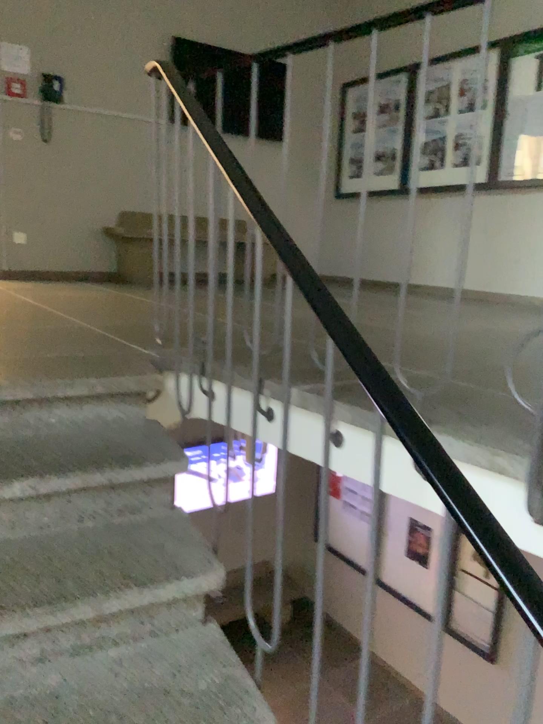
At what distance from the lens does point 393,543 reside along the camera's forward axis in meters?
0.87

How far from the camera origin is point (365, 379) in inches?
33.5

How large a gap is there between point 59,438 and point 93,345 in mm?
645

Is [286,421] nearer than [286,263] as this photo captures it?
No

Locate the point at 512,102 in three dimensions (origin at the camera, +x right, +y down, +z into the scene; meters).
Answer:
(1.81, -1.89, 4.53)

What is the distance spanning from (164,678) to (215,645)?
14cm

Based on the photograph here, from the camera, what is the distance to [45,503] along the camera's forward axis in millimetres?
1517

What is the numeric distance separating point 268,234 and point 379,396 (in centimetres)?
39

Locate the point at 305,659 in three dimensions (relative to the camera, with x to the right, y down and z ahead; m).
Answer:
(0.07, 0.58, 1.15)

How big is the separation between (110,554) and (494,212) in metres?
4.29

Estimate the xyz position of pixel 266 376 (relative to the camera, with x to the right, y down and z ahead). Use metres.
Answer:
(-0.02, 0.08, 2.08)

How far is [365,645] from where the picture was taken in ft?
3.03

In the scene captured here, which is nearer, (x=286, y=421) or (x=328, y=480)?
(x=328, y=480)

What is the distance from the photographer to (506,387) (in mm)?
1793

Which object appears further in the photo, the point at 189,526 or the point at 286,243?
the point at 189,526

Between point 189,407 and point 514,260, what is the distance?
3.65 m

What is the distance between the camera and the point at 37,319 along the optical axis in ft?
8.81

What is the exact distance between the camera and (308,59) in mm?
1613

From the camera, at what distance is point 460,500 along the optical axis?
711 millimetres

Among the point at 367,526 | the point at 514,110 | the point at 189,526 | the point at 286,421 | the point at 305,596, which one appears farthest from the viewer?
the point at 514,110

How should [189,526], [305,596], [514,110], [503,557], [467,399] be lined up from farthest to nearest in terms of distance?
[514,110] > [467,399] > [189,526] > [305,596] > [503,557]

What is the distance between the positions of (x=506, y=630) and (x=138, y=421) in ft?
4.39

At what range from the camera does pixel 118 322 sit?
2.89 meters
